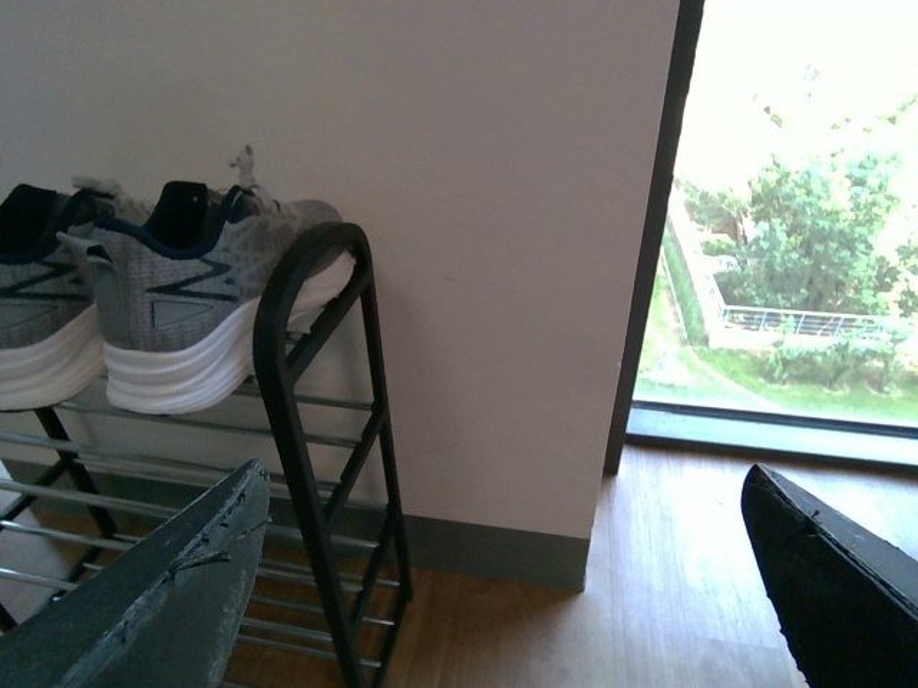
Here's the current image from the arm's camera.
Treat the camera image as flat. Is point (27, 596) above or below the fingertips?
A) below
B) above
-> A) below
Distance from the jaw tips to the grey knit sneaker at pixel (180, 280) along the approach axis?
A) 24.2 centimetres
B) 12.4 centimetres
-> A) 24.2 centimetres
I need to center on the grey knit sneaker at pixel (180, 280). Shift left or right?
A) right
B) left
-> B) left
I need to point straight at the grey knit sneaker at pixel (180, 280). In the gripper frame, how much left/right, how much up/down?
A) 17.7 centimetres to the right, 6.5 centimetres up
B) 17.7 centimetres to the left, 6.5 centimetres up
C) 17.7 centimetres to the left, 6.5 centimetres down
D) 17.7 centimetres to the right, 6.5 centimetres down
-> C) 17.7 centimetres to the left, 6.5 centimetres down
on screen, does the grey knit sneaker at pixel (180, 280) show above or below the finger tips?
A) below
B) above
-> B) above
